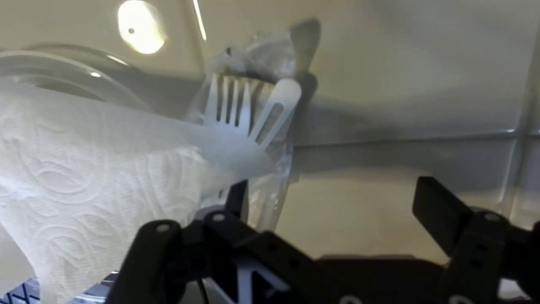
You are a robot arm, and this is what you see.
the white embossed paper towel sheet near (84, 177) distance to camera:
144 millimeters
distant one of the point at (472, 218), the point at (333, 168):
the point at (333, 168)
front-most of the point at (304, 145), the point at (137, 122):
the point at (137, 122)
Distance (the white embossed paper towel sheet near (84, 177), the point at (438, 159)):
176 millimeters
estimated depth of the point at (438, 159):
164 millimeters
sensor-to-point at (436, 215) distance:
138 millimeters
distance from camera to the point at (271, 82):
156 millimeters
